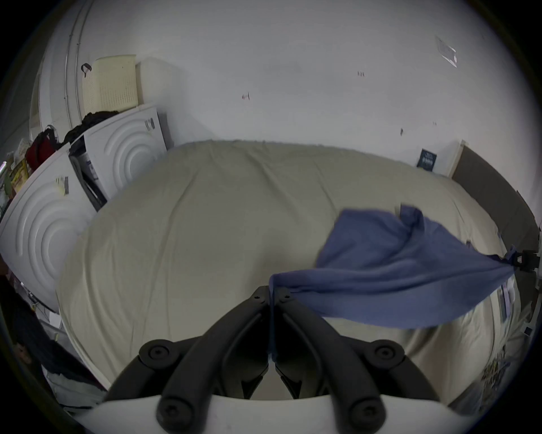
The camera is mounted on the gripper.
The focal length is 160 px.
Which sits in front relative to the camera, pixel 268,159 or pixel 153,275?
Answer:
pixel 153,275
How far is pixel 146,183 from where the picture was taken (centimeters)?
Answer:
52.1cm
Which is closer to the camera if you compare pixel 247,206 and pixel 408,167?
Answer:
pixel 247,206
Determine whether pixel 168,145 is positioned farther from the camera than pixel 272,198.
Answer:
yes
Please give distance of pixel 268,159 from pixel 408,167. Give it in centimeters.
Answer:
82.6cm
how far is pixel 247,206 from pixel 272,198 in real life
Give it in centimeters.
Answer:
7.1cm
